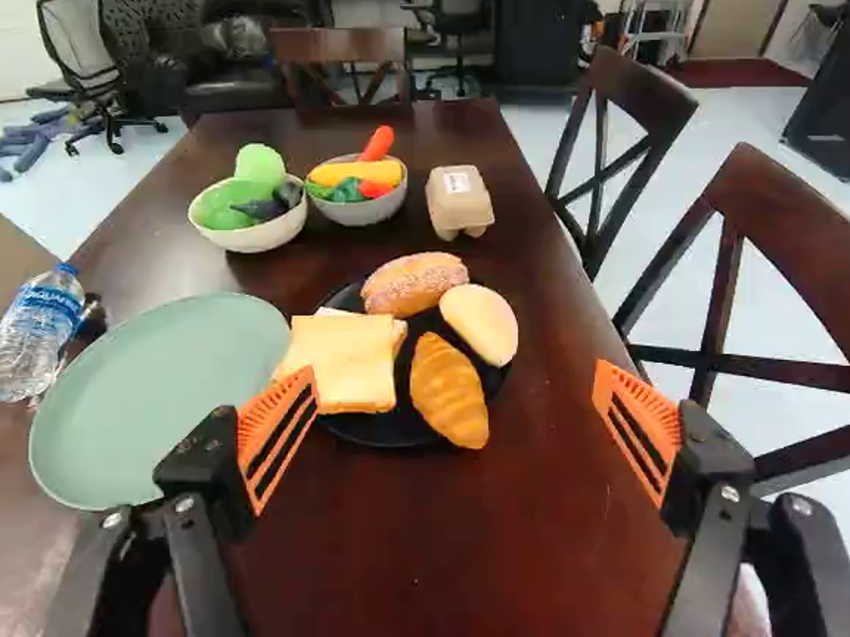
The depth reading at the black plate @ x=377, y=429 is 35 cm.
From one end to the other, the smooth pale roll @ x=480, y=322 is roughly 10 cm.
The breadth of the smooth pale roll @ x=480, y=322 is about 6 cm.
